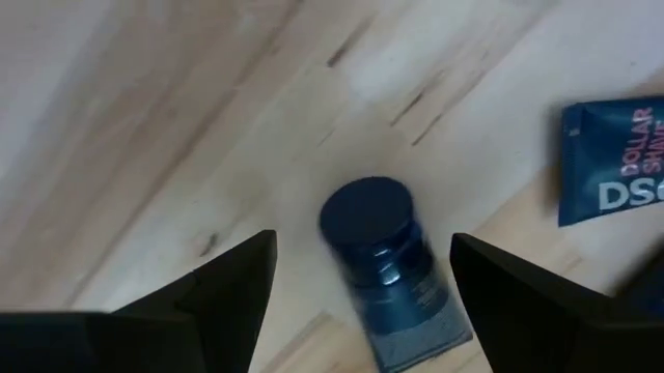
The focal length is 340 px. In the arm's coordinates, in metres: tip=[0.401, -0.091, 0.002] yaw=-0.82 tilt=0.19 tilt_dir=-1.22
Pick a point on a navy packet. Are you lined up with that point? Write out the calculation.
Navy packet: pixel (612, 128)
Going straight down, the gripper lands at: (365, 245)
Error right in the image ≈ 0.084 m
Error up in the image ≈ 0.034 m
Image right, in the arm's axes = (cos(yaw), sin(yaw)) = (cos(-0.82), sin(-0.82)) = (0.682, -0.731)
Image up, in the arm's axes = (-sin(yaw), cos(yaw)) = (0.731, 0.682)
Move = error right · image right + error up · image up = 0.084 · (0.682, -0.731) + 0.034 · (0.731, 0.682) = (0.082, -0.038) m
Goal = tip + move = (0.401, -0.091) + (0.082, -0.038) = (0.483, -0.129) m
Distance to move = √(0.082² + (-0.038)²) = 0.090 m
Lined up (within 0.02 m)? 0.090 ≥ 0.02, so no
